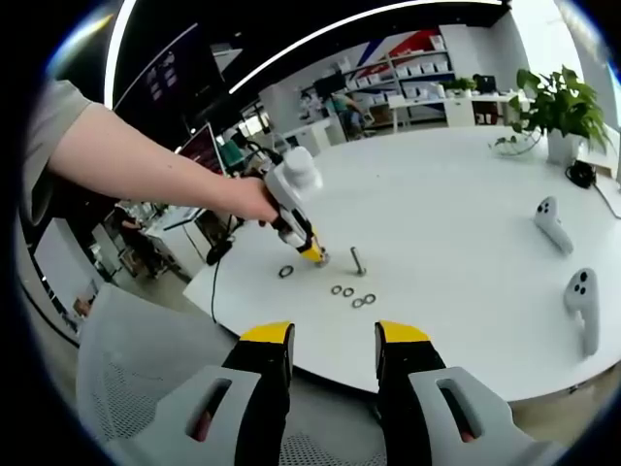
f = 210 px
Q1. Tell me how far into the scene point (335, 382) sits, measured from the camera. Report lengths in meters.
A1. 0.217 meters

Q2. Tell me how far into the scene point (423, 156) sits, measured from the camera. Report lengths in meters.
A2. 0.658 meters

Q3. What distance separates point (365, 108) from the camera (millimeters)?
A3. 4546 millimeters

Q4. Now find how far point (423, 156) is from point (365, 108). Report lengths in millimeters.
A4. 4918 millimeters

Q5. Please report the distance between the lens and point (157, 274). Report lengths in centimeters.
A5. 300.3 centimeters

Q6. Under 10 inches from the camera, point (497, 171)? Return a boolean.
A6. false

